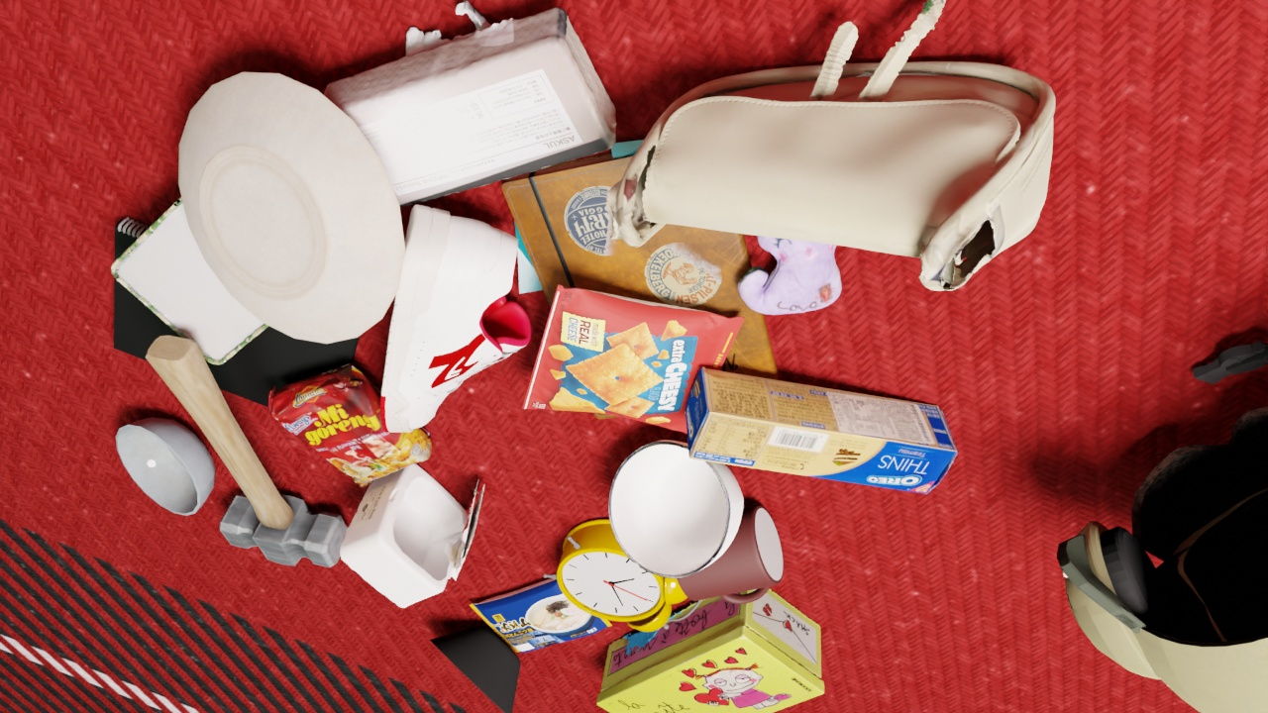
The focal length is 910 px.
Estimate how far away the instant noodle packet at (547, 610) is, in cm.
98.6
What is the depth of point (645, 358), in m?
0.694
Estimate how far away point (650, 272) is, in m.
0.695
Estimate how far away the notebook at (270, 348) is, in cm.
79.5
